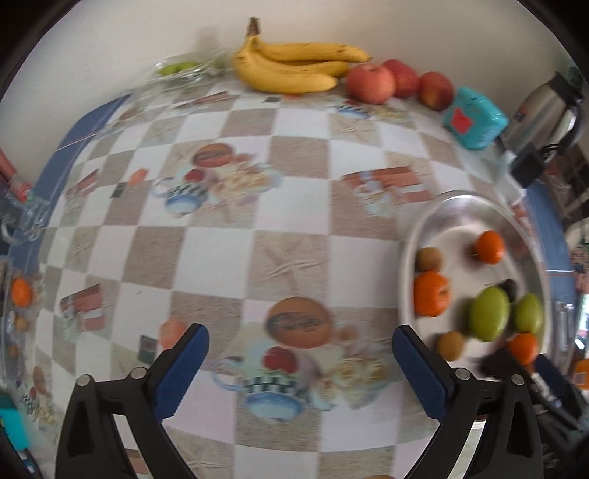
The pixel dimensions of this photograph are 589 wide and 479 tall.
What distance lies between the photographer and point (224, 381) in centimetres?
14.7

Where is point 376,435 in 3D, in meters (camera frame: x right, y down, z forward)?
(0.063, 0.141, 0.134)

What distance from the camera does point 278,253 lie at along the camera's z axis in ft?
0.610

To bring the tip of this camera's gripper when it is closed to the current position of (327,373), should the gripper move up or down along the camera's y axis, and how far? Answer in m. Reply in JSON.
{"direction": "down", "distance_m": 0.050}

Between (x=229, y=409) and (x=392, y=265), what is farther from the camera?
(x=392, y=265)

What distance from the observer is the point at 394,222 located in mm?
199

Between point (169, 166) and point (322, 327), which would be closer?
point (322, 327)

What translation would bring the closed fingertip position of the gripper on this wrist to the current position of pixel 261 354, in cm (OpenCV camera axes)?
(-2.7, 3.5, 2.6)

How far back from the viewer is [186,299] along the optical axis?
169mm

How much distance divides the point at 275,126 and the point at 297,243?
15.5cm

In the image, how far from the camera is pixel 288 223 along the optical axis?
0.641 feet

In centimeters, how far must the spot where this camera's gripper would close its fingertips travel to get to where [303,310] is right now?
4.0

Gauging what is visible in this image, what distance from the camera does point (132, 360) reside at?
0.146m

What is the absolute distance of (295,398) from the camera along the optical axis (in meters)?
0.145

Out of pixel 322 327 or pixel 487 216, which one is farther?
pixel 487 216

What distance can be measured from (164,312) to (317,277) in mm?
133

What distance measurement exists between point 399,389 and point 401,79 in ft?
1.375

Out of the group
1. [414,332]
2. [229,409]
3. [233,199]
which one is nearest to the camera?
[414,332]

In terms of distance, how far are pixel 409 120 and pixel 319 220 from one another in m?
0.239

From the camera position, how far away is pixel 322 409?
143 millimetres

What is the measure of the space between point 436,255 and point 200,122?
0.319 meters

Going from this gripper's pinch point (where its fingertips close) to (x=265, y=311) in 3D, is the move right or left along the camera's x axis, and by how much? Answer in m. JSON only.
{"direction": "left", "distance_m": 0.025}

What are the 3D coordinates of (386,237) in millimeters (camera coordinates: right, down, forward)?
(79, -20, 193)

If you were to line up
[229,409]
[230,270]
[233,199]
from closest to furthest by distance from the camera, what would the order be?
1. [229,409]
2. [230,270]
3. [233,199]

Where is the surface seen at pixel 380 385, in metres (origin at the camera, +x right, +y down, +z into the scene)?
(0.064, 0.098, 0.149)

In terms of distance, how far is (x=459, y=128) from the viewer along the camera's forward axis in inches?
9.61

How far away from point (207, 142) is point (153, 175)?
76mm
